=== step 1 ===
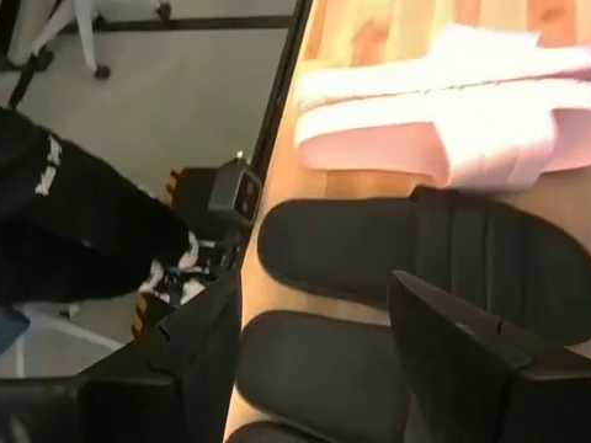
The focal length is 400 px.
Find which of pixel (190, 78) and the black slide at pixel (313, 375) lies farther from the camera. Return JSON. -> {"value": "pixel (190, 78)"}
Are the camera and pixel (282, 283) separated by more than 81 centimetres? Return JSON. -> {"value": false}
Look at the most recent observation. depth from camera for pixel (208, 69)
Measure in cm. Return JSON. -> {"value_cm": 165.3}
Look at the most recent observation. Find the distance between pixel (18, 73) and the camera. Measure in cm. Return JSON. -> {"value_cm": 194.3}
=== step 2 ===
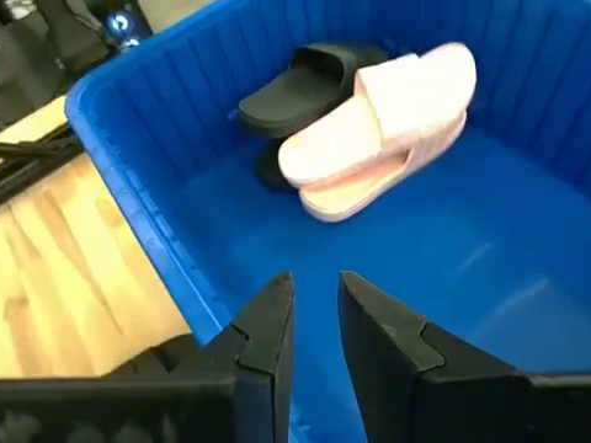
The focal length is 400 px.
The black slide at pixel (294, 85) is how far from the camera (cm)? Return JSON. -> {"value_cm": 52.1}
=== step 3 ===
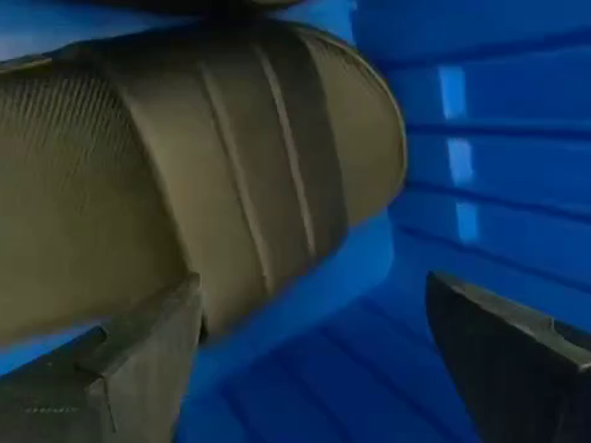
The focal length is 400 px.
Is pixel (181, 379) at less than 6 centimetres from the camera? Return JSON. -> {"value": false}
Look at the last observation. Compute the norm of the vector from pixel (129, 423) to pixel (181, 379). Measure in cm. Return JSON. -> {"value_cm": 2.4}
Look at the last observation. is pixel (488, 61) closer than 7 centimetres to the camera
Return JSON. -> {"value": false}
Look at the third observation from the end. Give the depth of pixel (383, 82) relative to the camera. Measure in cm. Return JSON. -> {"value_cm": 32.5}
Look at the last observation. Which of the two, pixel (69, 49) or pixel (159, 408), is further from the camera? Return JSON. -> {"value": "pixel (69, 49)"}
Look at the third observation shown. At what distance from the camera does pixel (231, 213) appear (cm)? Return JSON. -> {"value_cm": 15.5}
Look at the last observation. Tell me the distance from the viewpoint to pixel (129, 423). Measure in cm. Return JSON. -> {"value_cm": 6.3}
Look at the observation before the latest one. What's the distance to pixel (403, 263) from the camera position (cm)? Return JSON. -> {"value_cm": 47.4}
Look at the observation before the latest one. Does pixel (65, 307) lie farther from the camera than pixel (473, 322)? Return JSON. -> {"value": true}
